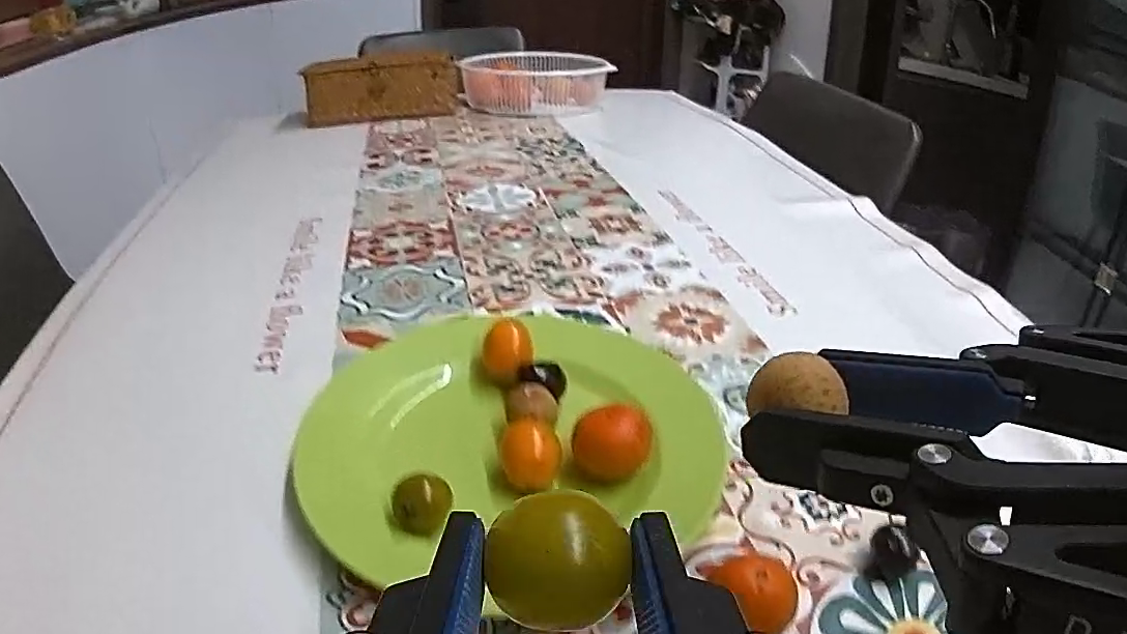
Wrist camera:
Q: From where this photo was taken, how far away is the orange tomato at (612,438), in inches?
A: Depth: 11.7 in.
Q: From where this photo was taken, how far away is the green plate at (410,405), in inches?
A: Depth: 14.0 in.
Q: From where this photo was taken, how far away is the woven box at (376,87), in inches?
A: Depth: 36.8 in.
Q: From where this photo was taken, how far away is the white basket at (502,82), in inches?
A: Depth: 36.9 in.
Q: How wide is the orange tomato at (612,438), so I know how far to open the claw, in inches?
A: Something like 1.5 in.
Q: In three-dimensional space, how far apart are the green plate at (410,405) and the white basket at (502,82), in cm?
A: It's about 75.1 cm.
